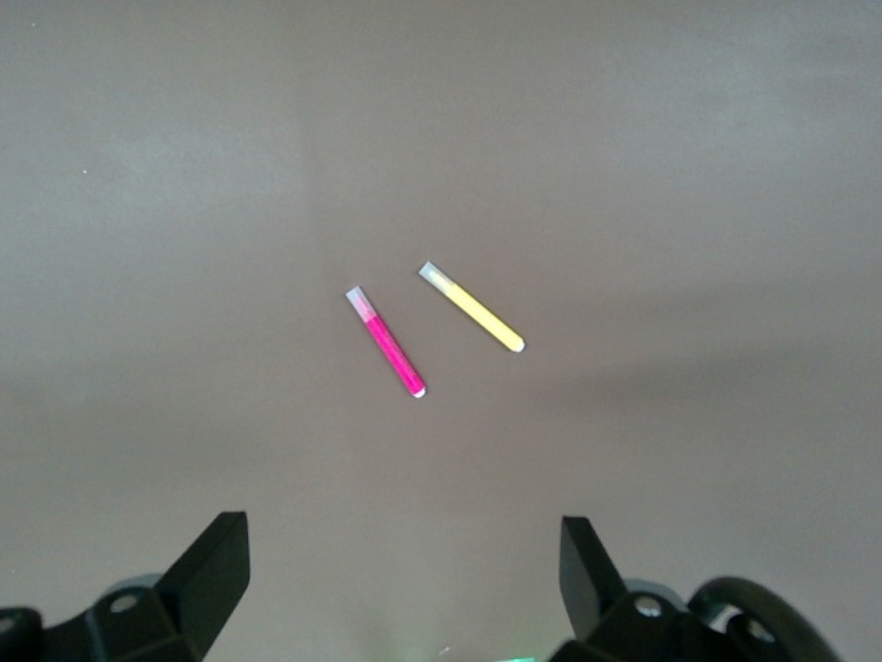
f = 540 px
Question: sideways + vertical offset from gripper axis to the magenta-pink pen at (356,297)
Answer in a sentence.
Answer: It's 0.075 m left and 0.052 m up in the gripper's frame.

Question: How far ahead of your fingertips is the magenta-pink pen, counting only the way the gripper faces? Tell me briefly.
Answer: Something like 0.386 m.

